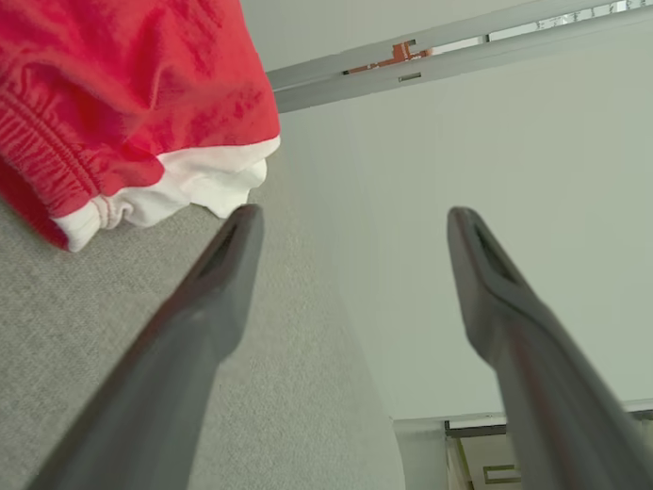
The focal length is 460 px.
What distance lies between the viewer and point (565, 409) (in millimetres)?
65

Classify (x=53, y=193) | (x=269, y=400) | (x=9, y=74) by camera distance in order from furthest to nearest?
(x=269, y=400)
(x=53, y=193)
(x=9, y=74)

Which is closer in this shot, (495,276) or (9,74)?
(495,276)

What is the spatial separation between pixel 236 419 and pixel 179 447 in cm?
22.3

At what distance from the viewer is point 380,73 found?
700 millimetres

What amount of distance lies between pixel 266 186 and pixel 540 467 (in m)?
0.32

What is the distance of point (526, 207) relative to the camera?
2.682 ft

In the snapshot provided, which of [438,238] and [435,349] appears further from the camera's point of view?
[435,349]

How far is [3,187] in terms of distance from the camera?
0.15 meters

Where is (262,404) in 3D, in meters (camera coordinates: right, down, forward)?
(-0.041, 0.103, 0.311)

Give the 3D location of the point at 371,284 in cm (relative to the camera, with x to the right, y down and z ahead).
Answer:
(9.7, 8.0, 98.2)

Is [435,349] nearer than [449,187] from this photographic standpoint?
No

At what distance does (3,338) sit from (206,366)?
11.8 centimetres

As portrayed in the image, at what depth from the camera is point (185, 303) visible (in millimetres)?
80

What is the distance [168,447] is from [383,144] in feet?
2.46

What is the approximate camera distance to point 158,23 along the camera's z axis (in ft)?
0.52

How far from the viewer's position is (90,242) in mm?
192

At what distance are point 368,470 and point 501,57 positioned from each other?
0.59 m

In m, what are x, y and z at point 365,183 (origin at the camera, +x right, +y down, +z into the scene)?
(0.072, -0.114, 0.828)

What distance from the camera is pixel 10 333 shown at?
159mm

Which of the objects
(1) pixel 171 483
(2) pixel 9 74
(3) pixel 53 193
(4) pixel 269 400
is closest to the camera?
(1) pixel 171 483

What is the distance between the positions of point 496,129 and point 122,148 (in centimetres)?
68.6

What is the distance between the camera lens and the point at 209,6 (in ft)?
0.56
